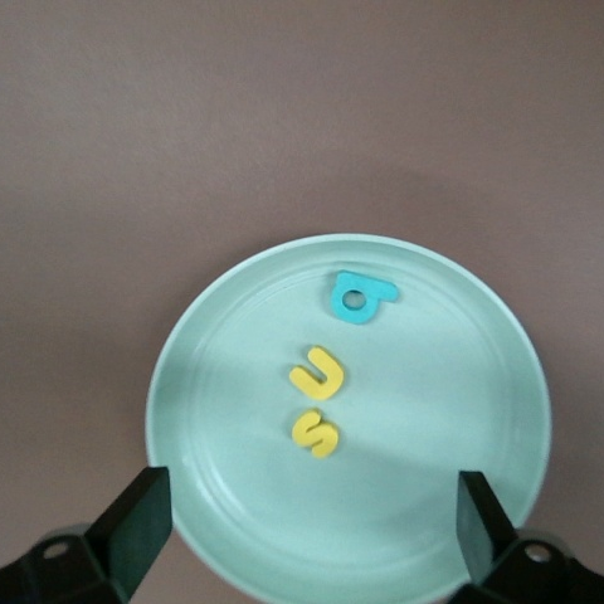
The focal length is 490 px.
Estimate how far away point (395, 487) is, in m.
0.263
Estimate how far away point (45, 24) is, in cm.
24.0
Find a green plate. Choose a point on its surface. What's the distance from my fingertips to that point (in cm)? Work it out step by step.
Where the fingertips would meet: at (318, 481), depth ≈ 16.4 cm
Green plate: at (441, 397), depth ≈ 25.6 cm
Ahead = object depth − fingertip depth = 25.6 − 16.4 = 9.2 cm
Right of the fingertips ≈ 5.8 cm
Down from the fingertips ≈ -1.1 cm
Total distance = √(ahead² + right² + down²) = √(9.2² + 5.8² + (-1.1)²) = 10.9 cm
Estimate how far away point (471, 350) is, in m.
0.250
